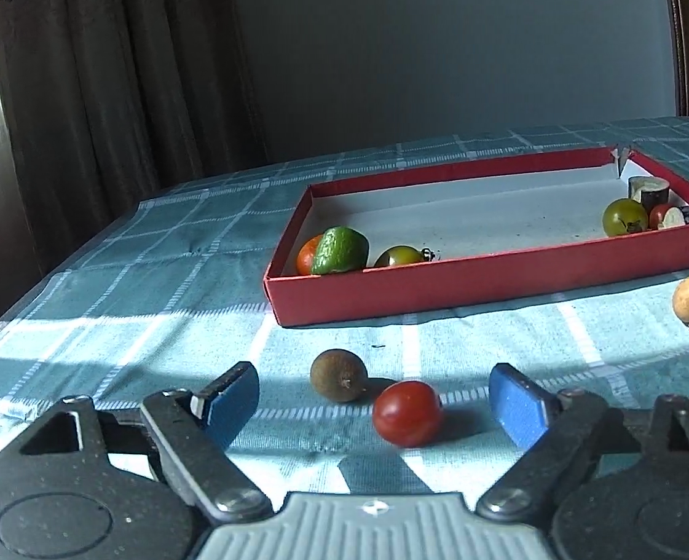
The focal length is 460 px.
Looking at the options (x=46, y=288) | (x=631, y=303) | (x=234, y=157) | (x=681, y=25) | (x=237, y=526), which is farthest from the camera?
(x=234, y=157)

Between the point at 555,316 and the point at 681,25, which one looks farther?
the point at 681,25

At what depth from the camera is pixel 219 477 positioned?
0.070 m

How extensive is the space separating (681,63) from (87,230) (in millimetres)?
1425

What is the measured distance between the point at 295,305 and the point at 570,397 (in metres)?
0.195

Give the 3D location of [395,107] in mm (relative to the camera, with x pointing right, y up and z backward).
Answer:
(142, 491, -1241)

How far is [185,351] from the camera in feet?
0.904

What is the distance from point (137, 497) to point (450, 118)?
1.286 m

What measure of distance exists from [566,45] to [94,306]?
1.191 metres

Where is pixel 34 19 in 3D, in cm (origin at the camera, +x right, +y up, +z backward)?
(-65.0, 51.6, -66.5)

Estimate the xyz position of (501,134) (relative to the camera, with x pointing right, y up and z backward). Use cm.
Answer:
(24.4, 22.6, -66.1)

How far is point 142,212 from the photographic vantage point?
616 mm

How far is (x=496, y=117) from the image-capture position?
1.162 m

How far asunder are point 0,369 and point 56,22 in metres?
0.774

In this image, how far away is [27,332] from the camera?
33.9 cm

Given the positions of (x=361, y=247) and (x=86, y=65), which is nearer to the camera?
(x=361, y=247)

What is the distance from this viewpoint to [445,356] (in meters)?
0.229

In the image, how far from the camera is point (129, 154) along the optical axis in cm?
86.7

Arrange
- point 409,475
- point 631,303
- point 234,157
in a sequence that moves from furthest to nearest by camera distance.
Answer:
point 234,157
point 631,303
point 409,475

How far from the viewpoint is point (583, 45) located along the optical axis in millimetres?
961

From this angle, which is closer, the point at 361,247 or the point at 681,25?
the point at 361,247

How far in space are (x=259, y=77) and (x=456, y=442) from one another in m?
1.369

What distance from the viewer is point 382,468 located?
167 mm
